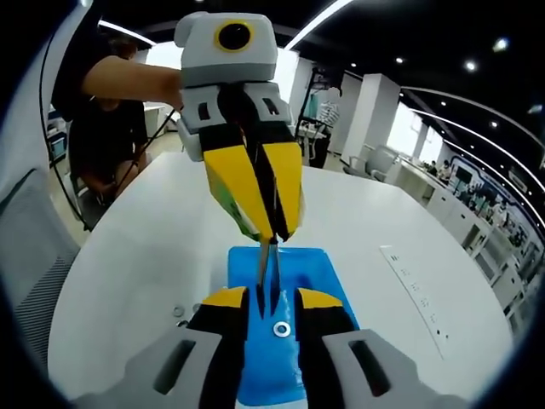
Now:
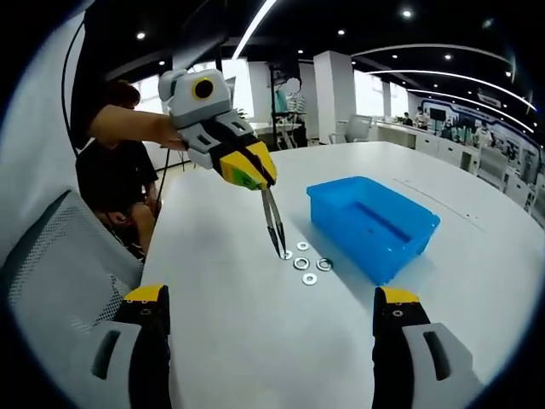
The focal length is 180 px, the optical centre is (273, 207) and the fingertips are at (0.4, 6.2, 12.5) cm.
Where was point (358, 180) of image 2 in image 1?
[317, 254]
